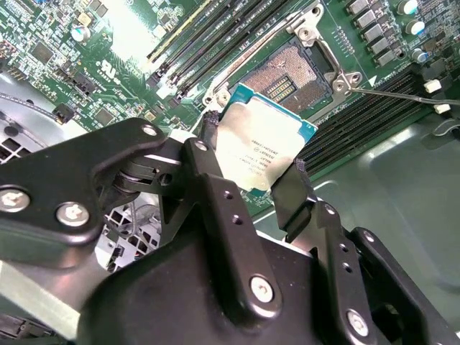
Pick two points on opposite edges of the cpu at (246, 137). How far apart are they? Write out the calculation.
Real size ≈ 4.4 cm
Opposite edges: (219, 122), (289, 163)
Size in pixels = √((289 - 219)² + (163 - 122)²) = 81 px
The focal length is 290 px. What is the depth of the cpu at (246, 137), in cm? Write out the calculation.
Distance from the camera = focal length × real size / size in pixels = 290 × 4.4 / 81 = 15.8 cm
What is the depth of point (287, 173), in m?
0.155
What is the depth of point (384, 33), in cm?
18.6
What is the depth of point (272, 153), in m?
0.150
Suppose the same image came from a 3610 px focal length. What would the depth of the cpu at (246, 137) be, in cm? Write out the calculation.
Distance from the camera = focal length × real size / size in pixels = 3610 × 4.4 / 81 = 196.1 cm
